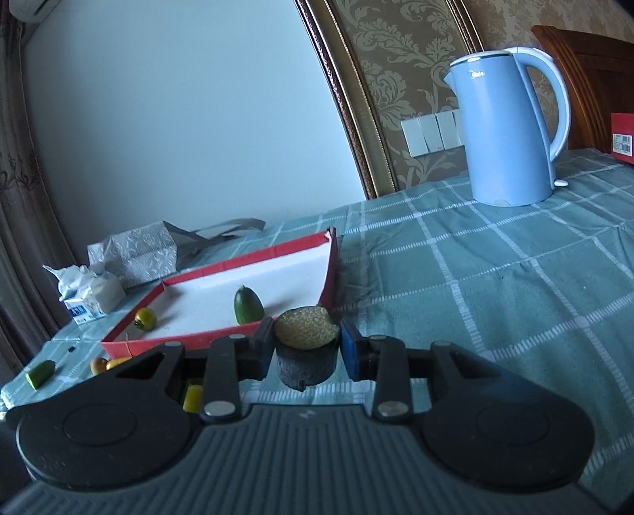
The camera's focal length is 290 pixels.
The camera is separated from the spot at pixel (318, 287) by 0.341 m.
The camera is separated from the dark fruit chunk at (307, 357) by 0.122 m.
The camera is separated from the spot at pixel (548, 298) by 0.181 m.
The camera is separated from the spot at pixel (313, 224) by 0.587 m.
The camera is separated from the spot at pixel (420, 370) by 0.083 m.
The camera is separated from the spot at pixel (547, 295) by 0.183 m.
